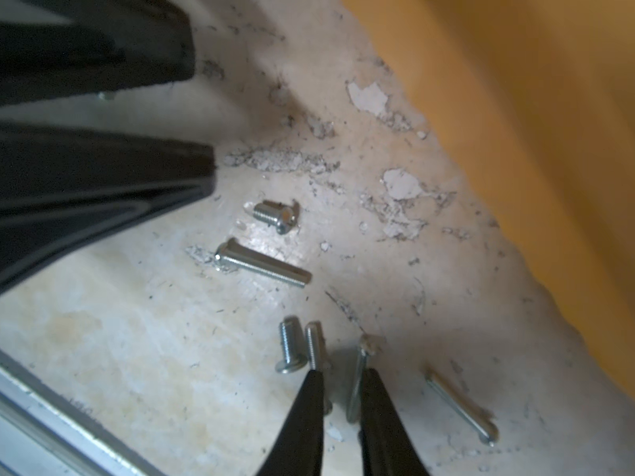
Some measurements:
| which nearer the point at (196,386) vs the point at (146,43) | The point at (146,43). |
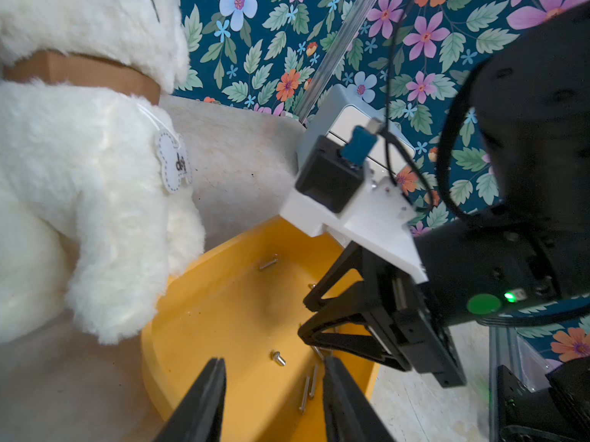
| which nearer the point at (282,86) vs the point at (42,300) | The point at (42,300). |
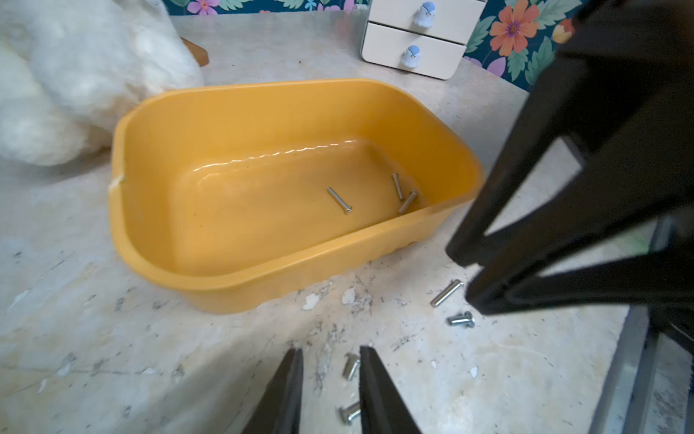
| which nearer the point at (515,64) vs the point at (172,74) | The point at (172,74). |
